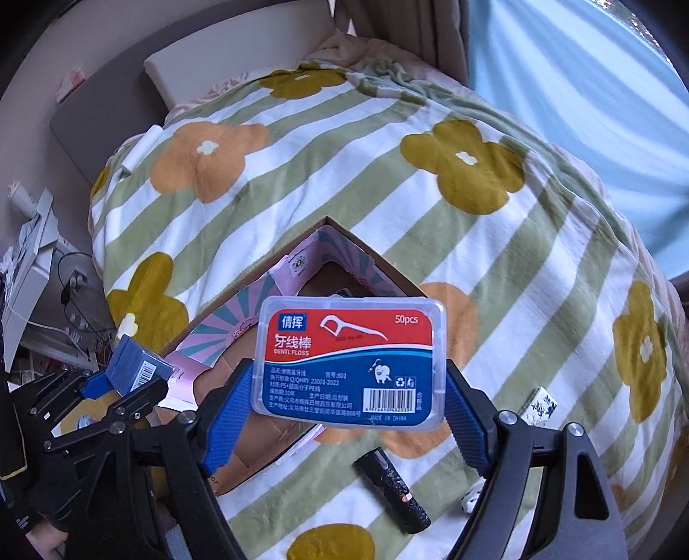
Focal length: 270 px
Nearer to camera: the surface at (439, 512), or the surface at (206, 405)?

surface at (206, 405)

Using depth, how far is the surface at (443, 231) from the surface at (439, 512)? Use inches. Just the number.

16.9

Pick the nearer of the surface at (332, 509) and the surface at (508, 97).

surface at (332, 509)

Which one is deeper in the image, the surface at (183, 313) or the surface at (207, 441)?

surface at (183, 313)

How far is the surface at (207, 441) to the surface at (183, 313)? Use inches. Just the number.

15.2

